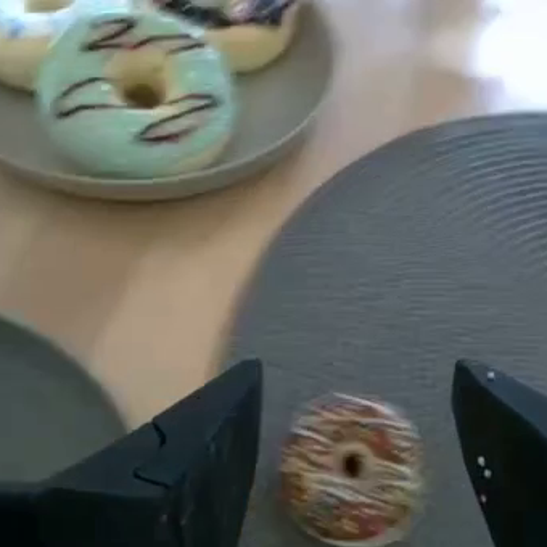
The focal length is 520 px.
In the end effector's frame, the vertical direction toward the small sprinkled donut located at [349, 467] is down.
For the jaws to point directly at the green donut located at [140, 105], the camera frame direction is up.
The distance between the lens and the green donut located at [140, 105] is 9 inches.
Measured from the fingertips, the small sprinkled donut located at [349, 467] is 3 inches away.
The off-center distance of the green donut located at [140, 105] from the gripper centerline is 3 inches left.
